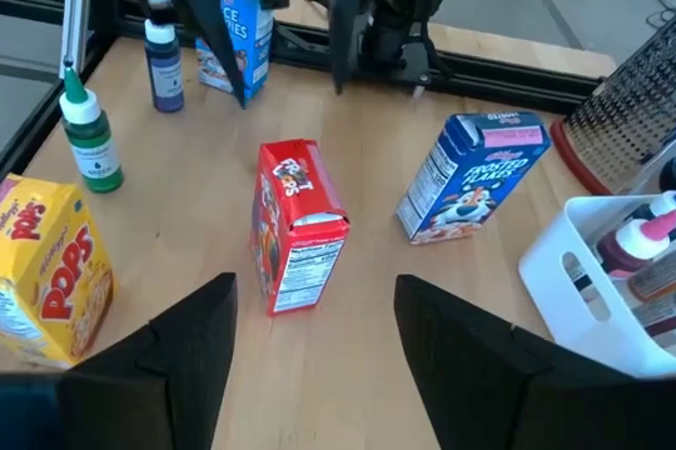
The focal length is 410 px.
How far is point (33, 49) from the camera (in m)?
1.807
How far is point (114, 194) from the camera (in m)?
0.382
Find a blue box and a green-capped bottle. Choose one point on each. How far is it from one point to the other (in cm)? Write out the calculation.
Blue box: pixel (486, 151), depth ≈ 29.9 cm
Green-capped bottle: pixel (85, 120), depth ≈ 31.6 cm
Difference in the image plane ≈ 30.6 cm
Depth difference = 31.6 − 29.9 = 1.7 cm
Straight-line distance = √(difference in the image plane² + depth difference²) = √(30.6² + 1.7²) = 30.6 cm
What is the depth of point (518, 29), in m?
2.513
